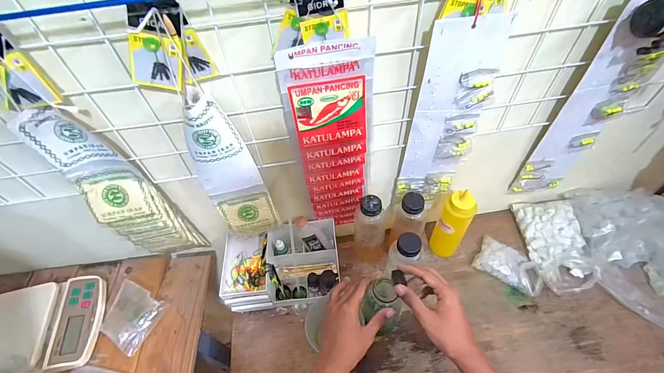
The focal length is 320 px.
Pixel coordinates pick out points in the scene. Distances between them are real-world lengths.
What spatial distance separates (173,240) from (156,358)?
20.1cm

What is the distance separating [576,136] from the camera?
553 millimetres

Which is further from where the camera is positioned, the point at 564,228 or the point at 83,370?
the point at 564,228

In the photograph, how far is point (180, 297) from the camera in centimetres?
60.0

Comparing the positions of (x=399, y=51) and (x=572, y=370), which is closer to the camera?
(x=399, y=51)

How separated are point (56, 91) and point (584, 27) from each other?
0.658m

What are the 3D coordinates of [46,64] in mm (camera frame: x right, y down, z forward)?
(-314, -135, 348)

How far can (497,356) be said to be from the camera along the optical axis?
586 mm

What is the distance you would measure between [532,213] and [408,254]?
0.372 metres

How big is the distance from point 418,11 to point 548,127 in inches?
13.50

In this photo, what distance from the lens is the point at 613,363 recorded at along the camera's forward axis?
1.853 ft

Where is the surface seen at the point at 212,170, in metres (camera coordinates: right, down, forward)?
(-0.182, -0.024, 0.480)

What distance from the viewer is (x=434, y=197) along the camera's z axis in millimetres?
660

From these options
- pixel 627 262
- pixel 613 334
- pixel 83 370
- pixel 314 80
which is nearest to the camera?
pixel 314 80

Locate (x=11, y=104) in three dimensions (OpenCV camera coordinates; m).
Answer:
(-0.361, -0.092, 0.355)

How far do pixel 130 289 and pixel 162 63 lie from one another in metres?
0.449

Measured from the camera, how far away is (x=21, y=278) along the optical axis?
63.1 centimetres

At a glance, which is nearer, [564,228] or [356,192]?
[356,192]

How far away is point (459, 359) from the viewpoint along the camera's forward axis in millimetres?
410

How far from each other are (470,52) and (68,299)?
0.771m

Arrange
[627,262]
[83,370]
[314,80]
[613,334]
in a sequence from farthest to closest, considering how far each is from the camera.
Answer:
[627,262] → [613,334] → [83,370] → [314,80]

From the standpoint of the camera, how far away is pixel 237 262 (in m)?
0.637

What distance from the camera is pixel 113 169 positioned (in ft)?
1.508
